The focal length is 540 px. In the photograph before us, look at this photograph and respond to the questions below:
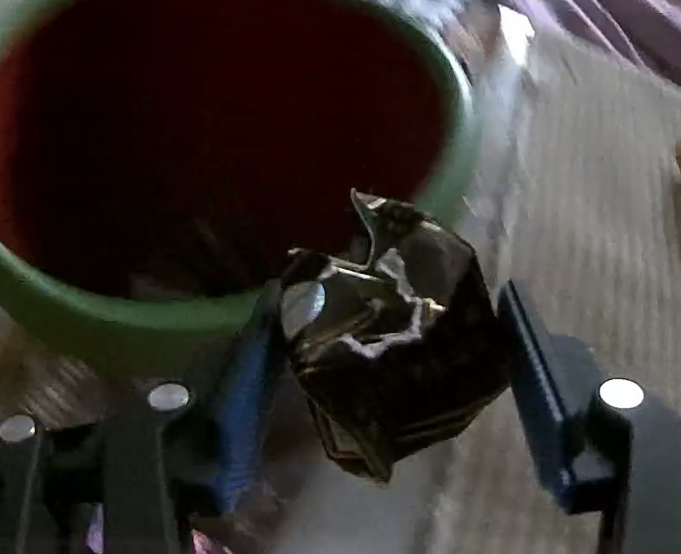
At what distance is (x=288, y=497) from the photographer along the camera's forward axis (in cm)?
19.2

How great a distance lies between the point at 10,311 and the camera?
16.2 centimetres

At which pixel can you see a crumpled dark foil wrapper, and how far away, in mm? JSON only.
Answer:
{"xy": [401, 353], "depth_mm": 101}

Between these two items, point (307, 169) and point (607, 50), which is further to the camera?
point (607, 50)

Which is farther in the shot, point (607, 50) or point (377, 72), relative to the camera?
point (607, 50)

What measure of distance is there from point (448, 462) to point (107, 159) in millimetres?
261

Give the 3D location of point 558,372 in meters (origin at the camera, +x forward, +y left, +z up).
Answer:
(0.086, -0.037, -0.018)

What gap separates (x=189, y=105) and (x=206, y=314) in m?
0.205

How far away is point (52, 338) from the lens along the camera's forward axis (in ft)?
0.530

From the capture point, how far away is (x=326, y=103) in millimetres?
308

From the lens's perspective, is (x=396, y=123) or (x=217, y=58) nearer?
(x=396, y=123)

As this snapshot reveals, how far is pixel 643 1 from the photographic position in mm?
974

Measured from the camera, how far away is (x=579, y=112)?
1.082ft

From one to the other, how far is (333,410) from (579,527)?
0.516 ft

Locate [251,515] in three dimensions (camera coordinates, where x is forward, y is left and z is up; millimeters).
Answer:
(186, 35, -91)

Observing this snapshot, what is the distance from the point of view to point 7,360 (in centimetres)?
46.5

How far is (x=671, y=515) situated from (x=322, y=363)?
6.6cm

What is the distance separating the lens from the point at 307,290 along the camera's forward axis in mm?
111

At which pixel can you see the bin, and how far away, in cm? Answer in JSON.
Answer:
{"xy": [210, 153], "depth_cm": 33.9}
